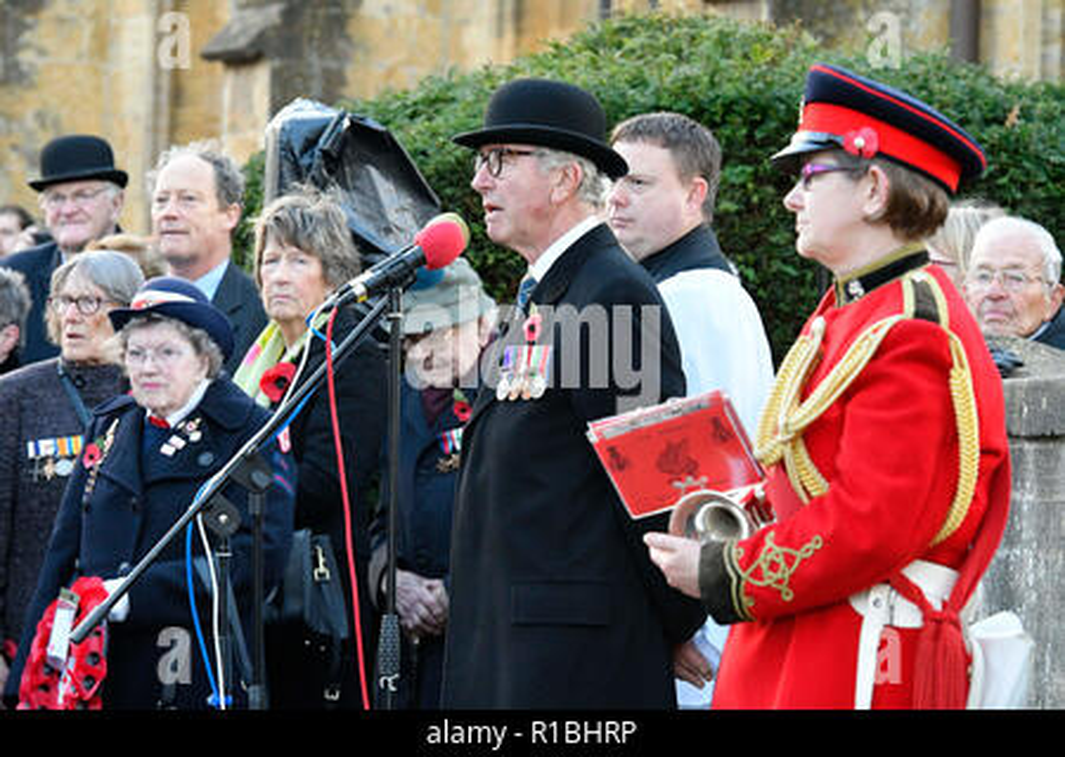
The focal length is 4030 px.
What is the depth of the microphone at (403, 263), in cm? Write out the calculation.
Edge pixels: (343, 302), (460, 216)
Real size across the line of sight ~ 36.0 cm
Apparent size = sqrt((460 - 343)**2 + (302 - 216)**2) = 145 px
Distance = focal length * real size / apparent size = 4030 * 36.0 / 145 = 1000.6 cm
